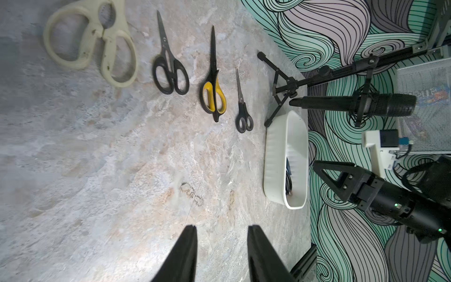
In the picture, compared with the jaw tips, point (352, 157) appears higher.
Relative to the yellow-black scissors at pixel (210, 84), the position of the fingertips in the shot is lower.
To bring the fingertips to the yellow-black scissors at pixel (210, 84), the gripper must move 2.2cm left, 4.7cm up and 24.7cm forward.
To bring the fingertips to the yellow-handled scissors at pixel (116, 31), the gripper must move 12.7cm left, 11.5cm up and 16.4cm forward.
